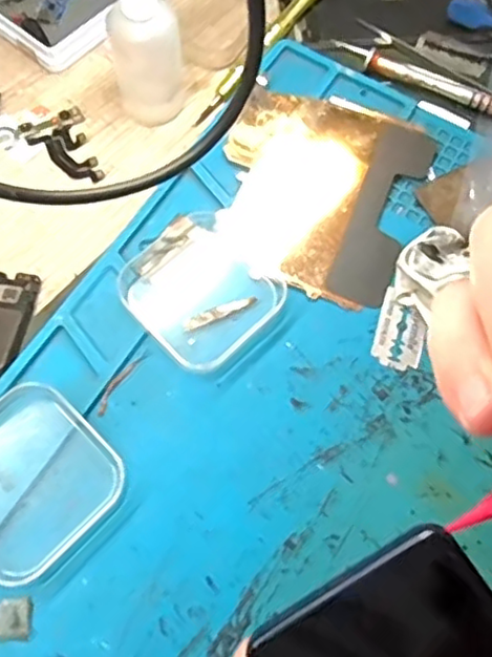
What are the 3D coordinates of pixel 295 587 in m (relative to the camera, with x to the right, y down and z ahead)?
(0.020, 0.101, 0.277)

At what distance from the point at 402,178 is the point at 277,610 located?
0.214 metres

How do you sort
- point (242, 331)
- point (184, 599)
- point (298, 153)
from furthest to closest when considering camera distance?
point (298, 153) → point (242, 331) → point (184, 599)

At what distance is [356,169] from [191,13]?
0.153 m

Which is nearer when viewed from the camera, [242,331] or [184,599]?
[184,599]

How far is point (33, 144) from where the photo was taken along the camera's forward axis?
36.3 cm

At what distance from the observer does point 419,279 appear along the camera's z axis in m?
0.317

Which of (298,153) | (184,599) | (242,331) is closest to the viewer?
(184,599)

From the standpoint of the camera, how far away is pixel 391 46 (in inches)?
15.25

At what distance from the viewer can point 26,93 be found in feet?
1.233

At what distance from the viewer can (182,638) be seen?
27.1 centimetres

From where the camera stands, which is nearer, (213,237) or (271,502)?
(271,502)

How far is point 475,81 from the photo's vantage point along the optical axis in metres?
0.375

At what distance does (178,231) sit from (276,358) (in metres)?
0.080

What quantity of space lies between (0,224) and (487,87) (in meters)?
0.275

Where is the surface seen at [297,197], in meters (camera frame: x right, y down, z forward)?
(0.026, -0.067, 0.341)

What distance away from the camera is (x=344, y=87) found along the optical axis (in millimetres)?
375

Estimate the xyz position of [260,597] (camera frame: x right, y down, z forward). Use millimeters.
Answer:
(6, 105, 276)

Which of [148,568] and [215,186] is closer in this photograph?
[148,568]

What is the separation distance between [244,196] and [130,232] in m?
0.060

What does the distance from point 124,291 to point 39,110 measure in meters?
0.129

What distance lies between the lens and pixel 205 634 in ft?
0.890

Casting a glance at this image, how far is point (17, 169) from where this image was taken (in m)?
0.359
